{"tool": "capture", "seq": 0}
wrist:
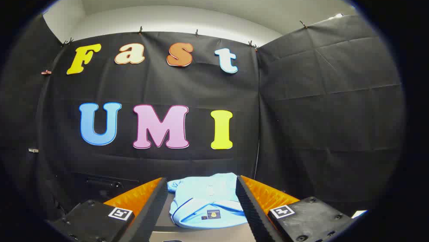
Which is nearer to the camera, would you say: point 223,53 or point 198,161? Should be point 198,161.
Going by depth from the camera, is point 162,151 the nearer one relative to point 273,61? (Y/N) Y.
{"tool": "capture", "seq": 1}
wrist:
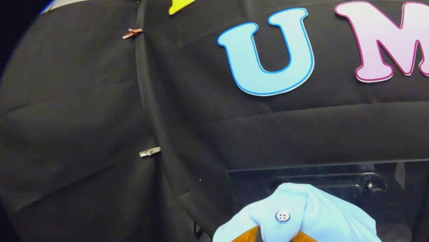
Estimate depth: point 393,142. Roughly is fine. Maybe 41 centimeters.
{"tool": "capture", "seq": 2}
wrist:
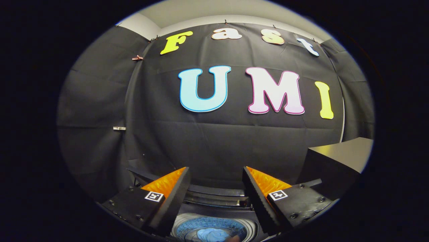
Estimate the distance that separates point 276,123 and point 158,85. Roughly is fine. They're about 83 centimeters apart.
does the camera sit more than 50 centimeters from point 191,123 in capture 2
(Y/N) Y.
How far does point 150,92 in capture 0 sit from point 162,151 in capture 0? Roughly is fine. Straight line: 45 centimeters.
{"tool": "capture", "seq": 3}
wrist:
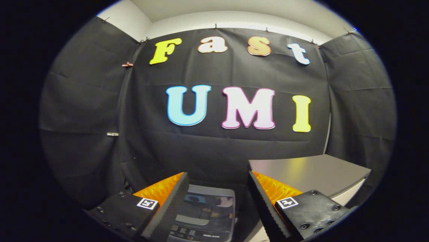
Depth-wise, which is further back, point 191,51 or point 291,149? Point 191,51 is further.
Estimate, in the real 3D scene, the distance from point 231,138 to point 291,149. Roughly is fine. Roughly 45 centimeters in a straight line.
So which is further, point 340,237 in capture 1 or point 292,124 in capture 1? The more distant is point 292,124 in capture 1.
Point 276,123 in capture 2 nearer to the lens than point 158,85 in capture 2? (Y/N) Y.
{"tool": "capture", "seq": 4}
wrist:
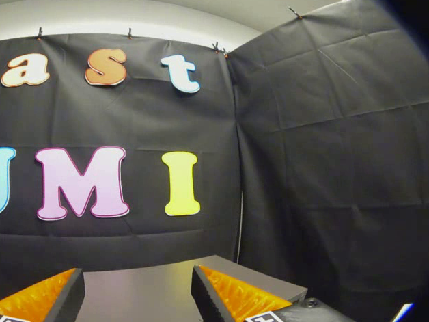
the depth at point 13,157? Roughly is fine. Approximately 59 centimeters.
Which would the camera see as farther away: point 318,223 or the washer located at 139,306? Point 318,223, by depth.
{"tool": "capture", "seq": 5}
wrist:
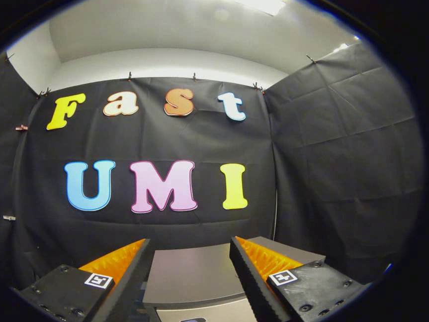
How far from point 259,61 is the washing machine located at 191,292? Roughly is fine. About 275 centimeters.
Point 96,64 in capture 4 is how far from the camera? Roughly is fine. About 89 centimeters.
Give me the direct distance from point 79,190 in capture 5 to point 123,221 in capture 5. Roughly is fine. My estimate is 34 centimeters.
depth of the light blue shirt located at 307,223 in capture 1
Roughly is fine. Somewhere near 11 centimeters.
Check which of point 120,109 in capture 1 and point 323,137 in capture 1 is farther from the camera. My answer is point 120,109 in capture 1.
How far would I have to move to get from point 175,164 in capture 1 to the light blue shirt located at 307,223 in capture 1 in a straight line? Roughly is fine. The distance is about 94 centimeters.
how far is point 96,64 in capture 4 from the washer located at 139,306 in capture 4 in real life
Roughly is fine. My estimate is 112 centimeters.
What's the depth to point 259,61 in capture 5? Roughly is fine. Approximately 194 centimeters.
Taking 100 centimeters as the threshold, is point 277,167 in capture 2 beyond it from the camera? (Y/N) N.
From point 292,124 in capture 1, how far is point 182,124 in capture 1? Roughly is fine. 52 centimeters
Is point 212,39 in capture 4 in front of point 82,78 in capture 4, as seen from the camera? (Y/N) N.
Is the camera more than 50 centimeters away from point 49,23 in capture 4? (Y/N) Y.
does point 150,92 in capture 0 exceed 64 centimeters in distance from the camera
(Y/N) Y.
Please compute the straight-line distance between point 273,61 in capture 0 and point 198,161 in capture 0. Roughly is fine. Close to 102 centimeters.
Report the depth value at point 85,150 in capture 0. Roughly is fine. It's 63 centimeters away.
